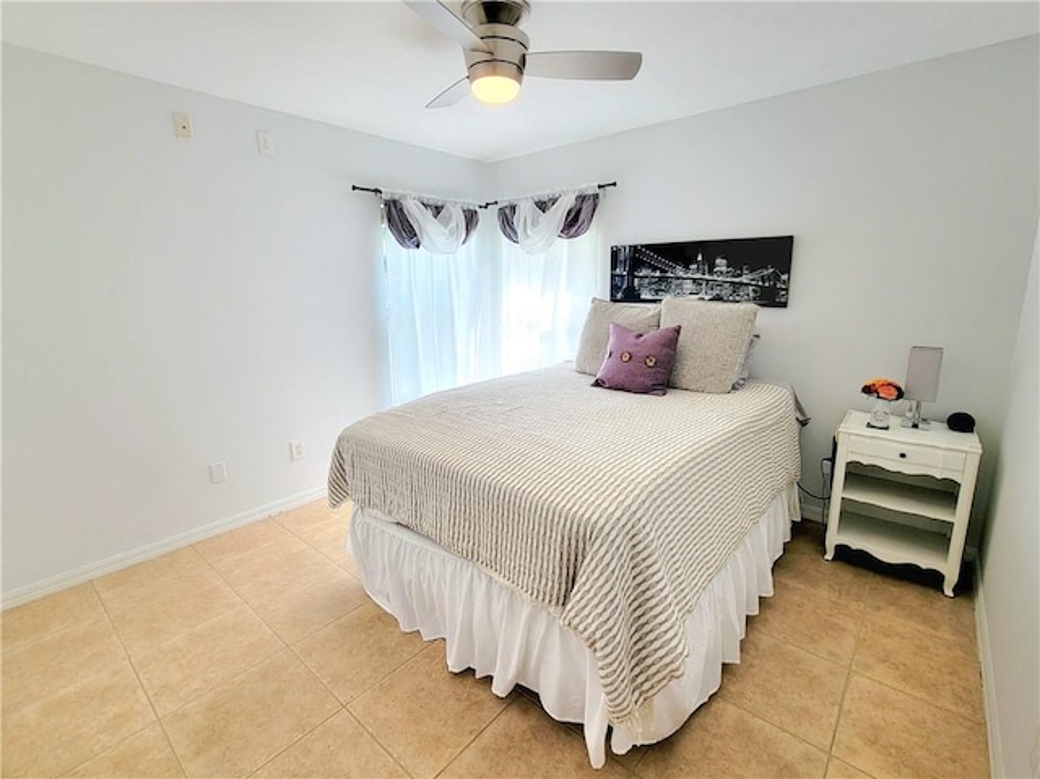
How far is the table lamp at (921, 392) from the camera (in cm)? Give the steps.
Edge pixels: (927, 346), (916, 428)
Real span ~ 37.0 cm
Apparent span = sqrt((927 - 916)**2 + (428 - 346)**2) = 83 px
Focal length ~ 480 px
Depth = focal length * real span / apparent span = 480 * 37.0 / 83 = 214.0 cm
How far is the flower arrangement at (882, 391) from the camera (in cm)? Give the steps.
Edge pixels: (862, 385), (903, 394)
Real span ~ 19.1 cm
Apparent span = sqrt((903 - 862)**2 + (394 - 385)**2) = 42 px
Depth = focal length * real span / apparent span = 480 * 19.1 / 42 = 218.3 cm
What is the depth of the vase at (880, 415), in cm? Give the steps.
Edge pixels: (884, 399), (877, 429)
Real span ~ 14.1 cm
Apparent span = sqrt((884 - 877)**2 + (429 - 399)**2) = 31 px
Depth = focal length * real span / apparent span = 480 * 14.1 / 31 = 218.3 cm
